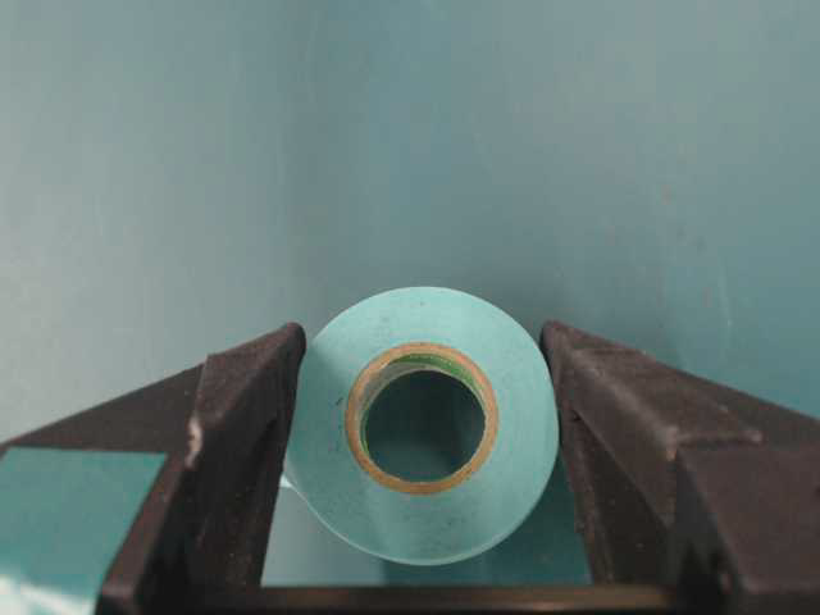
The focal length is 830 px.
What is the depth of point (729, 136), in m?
0.193
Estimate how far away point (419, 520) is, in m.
0.154
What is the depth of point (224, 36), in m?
0.216
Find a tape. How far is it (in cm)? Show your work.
Pixel: (422, 519)
Opposite edges: (402, 563), (450, 289)
Span in the image = sqrt((450 - 402)**2 + (563 - 289)**2) = 278 px
Real span ~ 5.3 cm
Depth = focal length * real span / span in the image = 830 * 5.3 / 278 = 15.8 cm
